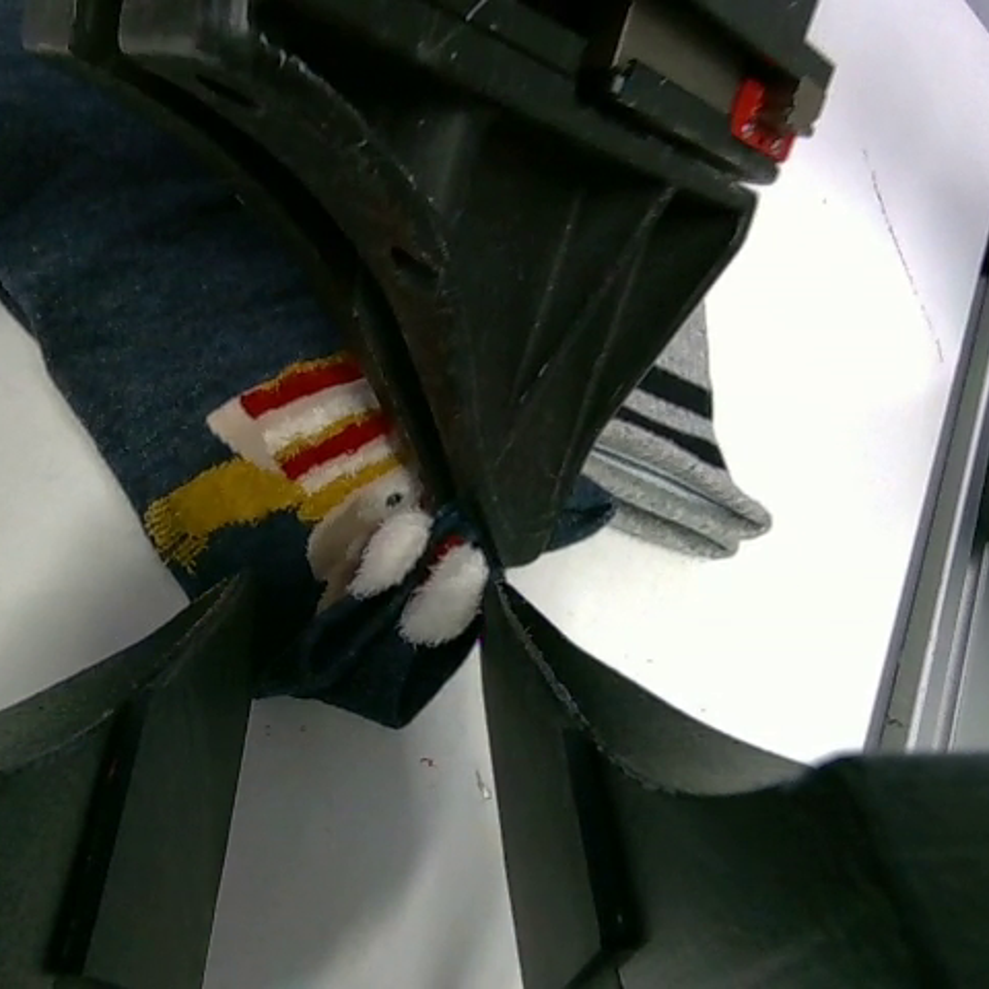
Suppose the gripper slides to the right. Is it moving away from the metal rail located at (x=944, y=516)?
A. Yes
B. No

B. No

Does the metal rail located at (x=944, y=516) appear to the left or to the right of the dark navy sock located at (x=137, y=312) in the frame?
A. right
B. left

A. right

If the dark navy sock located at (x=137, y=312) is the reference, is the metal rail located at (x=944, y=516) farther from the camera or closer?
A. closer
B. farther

B. farther

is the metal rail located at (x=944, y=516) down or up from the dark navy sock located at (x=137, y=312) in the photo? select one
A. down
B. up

A. down

